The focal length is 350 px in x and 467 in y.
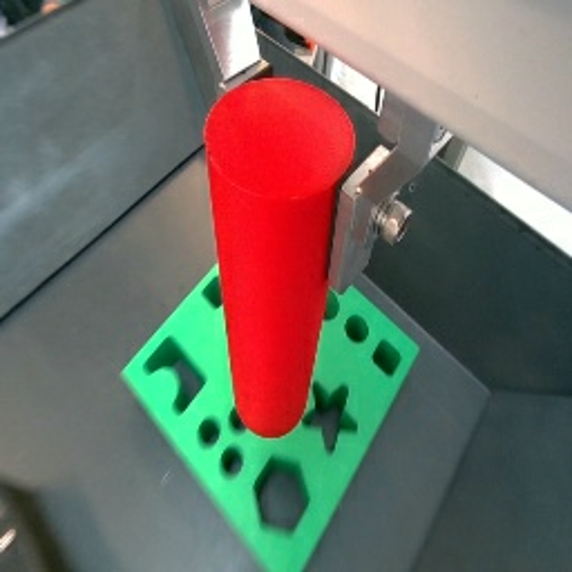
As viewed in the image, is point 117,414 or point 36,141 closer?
point 117,414

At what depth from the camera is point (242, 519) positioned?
313 mm

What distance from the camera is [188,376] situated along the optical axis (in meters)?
0.415

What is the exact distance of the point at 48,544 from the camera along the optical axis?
0.330 metres

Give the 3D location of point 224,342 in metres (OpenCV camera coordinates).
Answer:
(-0.060, 0.047, 0.383)

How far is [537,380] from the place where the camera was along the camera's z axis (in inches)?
14.78

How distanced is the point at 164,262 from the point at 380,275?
0.971 ft

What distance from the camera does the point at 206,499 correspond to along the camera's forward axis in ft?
1.197

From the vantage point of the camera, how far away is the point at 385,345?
393mm

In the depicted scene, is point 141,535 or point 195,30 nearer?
point 141,535

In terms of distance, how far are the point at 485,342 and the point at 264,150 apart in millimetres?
380

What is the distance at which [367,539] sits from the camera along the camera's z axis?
352 millimetres

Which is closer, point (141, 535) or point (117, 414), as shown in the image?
point (141, 535)

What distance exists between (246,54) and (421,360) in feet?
1.229

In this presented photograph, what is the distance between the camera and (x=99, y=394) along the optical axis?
40.7 centimetres

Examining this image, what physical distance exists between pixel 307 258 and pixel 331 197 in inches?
0.82

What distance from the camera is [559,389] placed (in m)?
0.363

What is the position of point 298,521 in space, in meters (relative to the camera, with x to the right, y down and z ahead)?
(0.019, 0.181, 0.354)

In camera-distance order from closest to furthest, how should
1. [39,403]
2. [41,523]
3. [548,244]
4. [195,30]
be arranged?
[548,244]
[41,523]
[39,403]
[195,30]

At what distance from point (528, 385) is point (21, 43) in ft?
2.265

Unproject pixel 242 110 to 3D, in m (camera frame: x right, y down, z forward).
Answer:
(-0.014, -0.050, 0.132)

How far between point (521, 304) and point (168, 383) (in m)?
0.372

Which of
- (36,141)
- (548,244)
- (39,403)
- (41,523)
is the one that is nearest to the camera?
(548,244)
